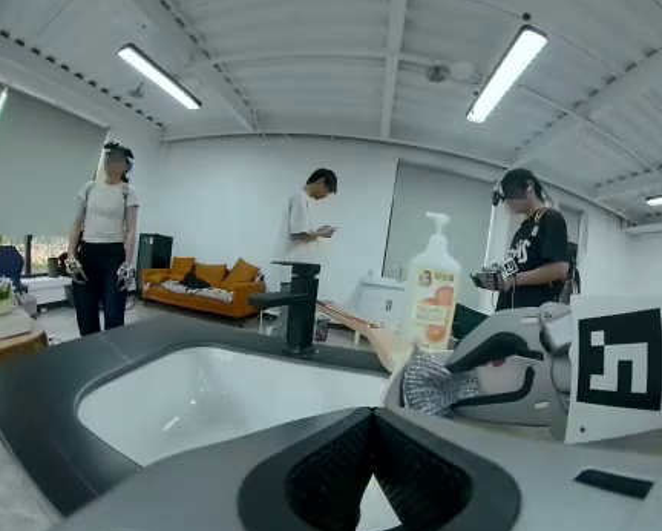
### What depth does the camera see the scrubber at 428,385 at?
0.19 m

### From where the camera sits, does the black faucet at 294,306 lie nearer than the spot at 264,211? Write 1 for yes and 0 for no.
1

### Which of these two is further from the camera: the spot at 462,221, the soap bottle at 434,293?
the spot at 462,221

